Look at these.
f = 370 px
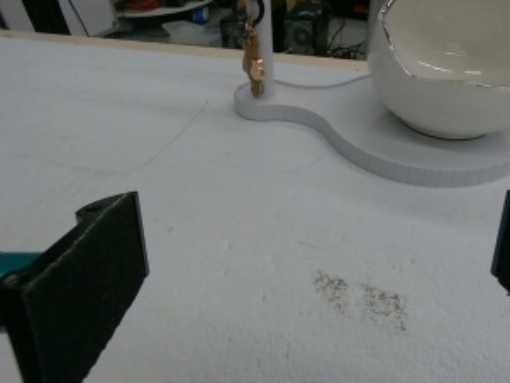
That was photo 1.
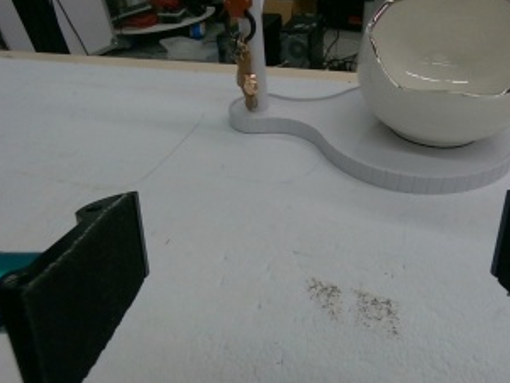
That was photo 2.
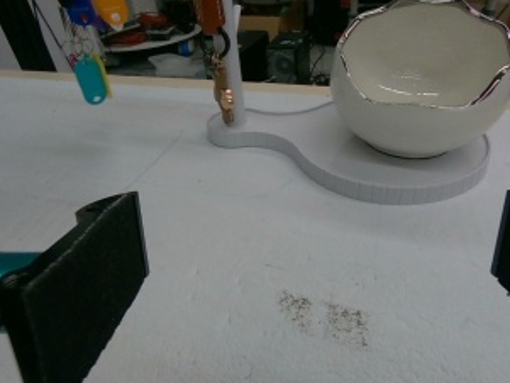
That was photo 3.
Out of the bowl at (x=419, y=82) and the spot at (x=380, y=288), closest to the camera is the spot at (x=380, y=288).
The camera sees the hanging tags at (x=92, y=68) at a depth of 0.320 meters.
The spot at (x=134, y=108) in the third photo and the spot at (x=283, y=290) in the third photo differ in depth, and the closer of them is the spot at (x=283, y=290) in the third photo.
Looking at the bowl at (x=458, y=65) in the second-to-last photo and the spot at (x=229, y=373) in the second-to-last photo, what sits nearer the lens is the spot at (x=229, y=373) in the second-to-last photo.
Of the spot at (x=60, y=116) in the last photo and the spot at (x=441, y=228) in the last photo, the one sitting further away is the spot at (x=60, y=116) in the last photo.
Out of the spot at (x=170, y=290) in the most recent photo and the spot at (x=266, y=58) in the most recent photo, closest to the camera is the spot at (x=170, y=290) in the most recent photo.
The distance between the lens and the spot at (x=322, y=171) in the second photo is 0.291 meters.
